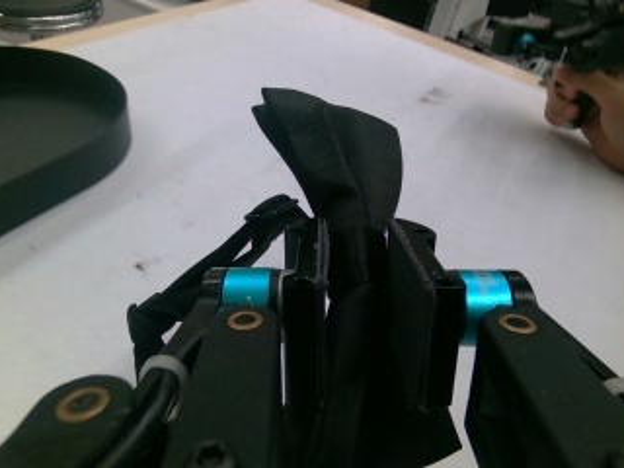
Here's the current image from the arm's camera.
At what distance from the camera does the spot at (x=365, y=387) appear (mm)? 93 millimetres
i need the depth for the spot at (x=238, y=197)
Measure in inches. 11.0 inches
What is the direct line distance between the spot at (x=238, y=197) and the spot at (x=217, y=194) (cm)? 1.4 centimetres
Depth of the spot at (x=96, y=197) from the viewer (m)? 0.259 metres
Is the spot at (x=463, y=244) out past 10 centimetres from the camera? yes
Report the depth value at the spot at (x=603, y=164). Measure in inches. 15.9 inches
